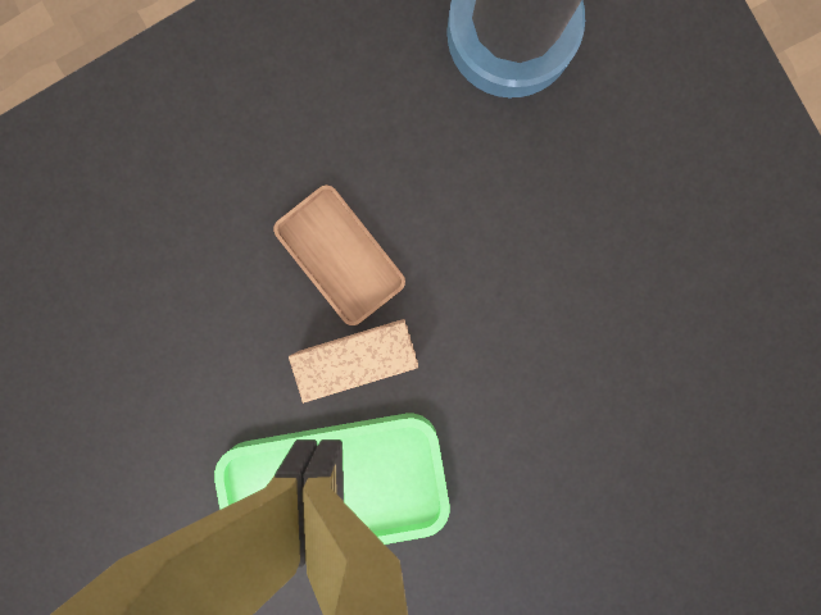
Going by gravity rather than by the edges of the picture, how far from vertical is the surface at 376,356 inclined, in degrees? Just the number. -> 90
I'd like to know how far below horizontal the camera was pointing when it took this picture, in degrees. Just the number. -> 89
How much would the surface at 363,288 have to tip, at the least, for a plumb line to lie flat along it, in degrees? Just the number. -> 90
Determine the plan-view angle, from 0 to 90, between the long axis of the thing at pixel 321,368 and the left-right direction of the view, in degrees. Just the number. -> 17
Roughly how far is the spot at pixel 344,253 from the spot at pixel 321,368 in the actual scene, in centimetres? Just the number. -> 8.3
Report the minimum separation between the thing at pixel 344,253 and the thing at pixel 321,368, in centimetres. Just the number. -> 0.6
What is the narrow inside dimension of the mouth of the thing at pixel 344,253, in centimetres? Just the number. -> 4.6
